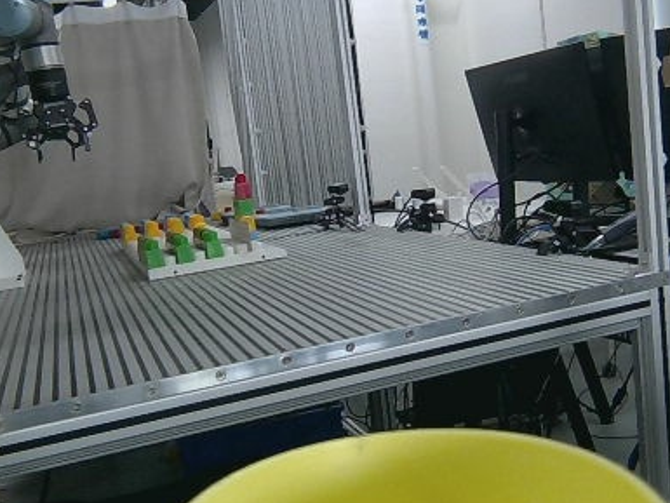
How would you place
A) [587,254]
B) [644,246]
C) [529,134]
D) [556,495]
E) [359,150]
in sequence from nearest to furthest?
[556,495], [644,246], [587,254], [529,134], [359,150]

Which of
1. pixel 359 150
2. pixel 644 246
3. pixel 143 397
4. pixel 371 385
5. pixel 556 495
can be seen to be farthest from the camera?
pixel 359 150

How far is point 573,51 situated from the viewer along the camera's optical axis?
1.74 meters

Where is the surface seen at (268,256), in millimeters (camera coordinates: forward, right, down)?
(1745, -142, 11)

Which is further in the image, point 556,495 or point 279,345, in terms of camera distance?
point 279,345

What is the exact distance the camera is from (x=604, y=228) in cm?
153.8

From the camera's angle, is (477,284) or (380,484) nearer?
(380,484)

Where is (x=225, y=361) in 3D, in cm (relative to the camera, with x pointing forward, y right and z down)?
(94.9, -12.8, 12.8)

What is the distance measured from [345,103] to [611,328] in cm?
124.2

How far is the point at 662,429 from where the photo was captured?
3.735ft

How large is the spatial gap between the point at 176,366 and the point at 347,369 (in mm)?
201

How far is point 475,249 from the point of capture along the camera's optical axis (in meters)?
1.54

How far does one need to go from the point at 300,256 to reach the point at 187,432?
833mm

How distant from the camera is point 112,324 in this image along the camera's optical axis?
4.107 ft

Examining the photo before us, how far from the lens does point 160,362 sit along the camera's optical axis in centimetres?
97.8

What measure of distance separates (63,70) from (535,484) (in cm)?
162.2

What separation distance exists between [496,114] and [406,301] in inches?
39.90

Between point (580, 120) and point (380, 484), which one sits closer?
point (380, 484)

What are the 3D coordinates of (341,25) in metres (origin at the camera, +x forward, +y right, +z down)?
(2.154, 0.019, -0.602)

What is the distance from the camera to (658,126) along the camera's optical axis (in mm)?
1093

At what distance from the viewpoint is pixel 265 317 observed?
116.5 centimetres

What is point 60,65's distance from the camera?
5.263ft

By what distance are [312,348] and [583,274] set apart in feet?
1.48
